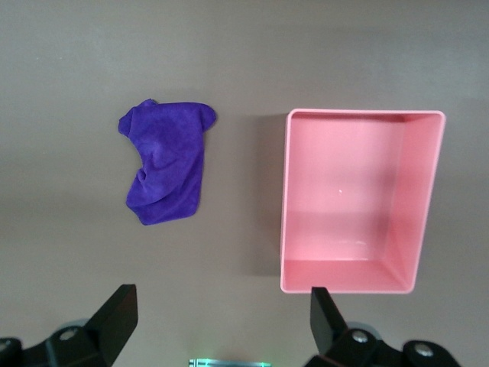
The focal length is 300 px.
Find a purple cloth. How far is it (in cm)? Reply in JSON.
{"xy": [165, 131], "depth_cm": 53.4}
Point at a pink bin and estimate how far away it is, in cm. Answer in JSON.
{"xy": [359, 175], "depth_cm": 57.5}
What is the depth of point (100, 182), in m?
0.58
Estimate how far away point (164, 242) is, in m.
0.62
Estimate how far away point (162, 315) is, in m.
0.67
